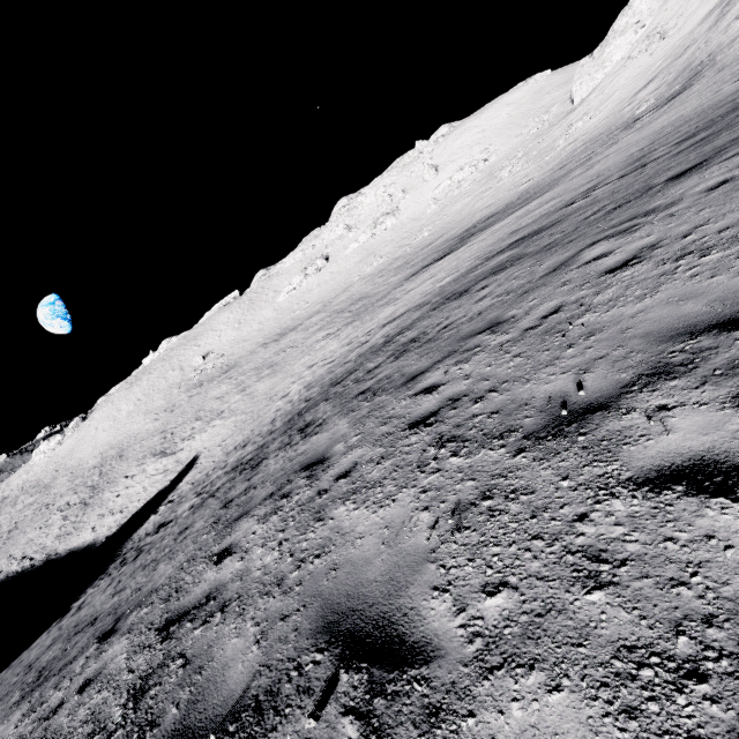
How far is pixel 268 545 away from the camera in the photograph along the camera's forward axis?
492 centimetres

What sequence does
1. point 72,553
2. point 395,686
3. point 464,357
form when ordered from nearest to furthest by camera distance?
point 395,686, point 464,357, point 72,553

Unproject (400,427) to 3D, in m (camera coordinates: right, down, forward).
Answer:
(0.46, 0.88, 5.56)

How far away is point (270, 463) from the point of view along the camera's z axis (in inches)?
376

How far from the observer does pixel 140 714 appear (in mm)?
3396

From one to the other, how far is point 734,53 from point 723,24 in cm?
816

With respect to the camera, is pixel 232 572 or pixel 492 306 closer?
pixel 232 572

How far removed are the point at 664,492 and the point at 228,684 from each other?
3.60 metres

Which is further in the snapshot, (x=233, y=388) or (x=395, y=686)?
(x=233, y=388)

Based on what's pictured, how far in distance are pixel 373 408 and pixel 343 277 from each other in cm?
5720

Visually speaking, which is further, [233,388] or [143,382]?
[143,382]

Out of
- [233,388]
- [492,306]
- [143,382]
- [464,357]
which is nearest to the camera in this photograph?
[464,357]

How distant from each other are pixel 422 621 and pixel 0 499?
91134 millimetres

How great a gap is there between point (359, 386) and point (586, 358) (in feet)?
22.3

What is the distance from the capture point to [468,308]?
9.98 meters

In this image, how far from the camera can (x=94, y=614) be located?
884 cm

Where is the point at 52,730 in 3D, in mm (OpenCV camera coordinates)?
(-3616, 4116, 4215)

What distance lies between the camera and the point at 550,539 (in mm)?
2475

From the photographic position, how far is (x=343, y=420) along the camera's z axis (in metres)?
7.89

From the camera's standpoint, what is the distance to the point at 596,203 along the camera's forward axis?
11555 mm

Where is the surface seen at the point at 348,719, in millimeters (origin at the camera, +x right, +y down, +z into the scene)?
(-127, 2082, 2195)

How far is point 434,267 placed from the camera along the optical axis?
26.1 meters

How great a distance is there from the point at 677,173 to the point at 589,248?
387 centimetres
